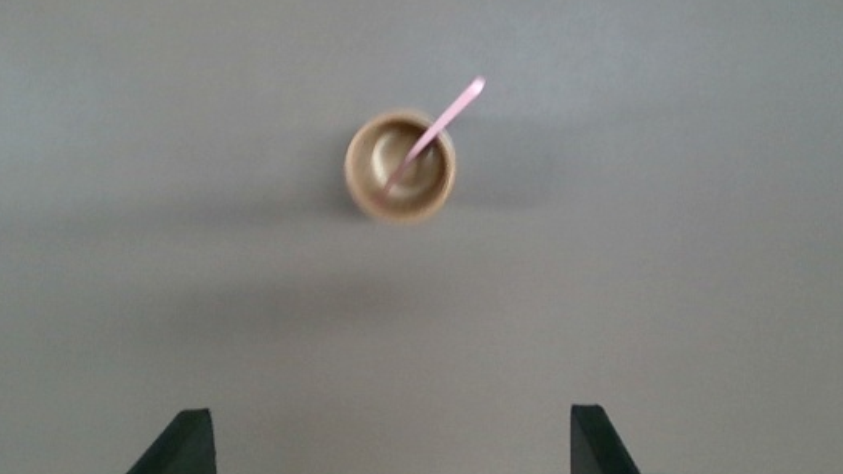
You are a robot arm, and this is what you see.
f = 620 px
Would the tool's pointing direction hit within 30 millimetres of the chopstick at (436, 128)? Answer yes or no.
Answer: No.
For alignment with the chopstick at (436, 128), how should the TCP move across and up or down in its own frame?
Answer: 1.6 centimetres right, 7.2 centimetres up.
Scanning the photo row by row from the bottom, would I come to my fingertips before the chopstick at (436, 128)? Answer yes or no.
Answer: Yes.
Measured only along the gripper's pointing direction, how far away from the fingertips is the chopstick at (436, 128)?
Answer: 30.2 centimetres.
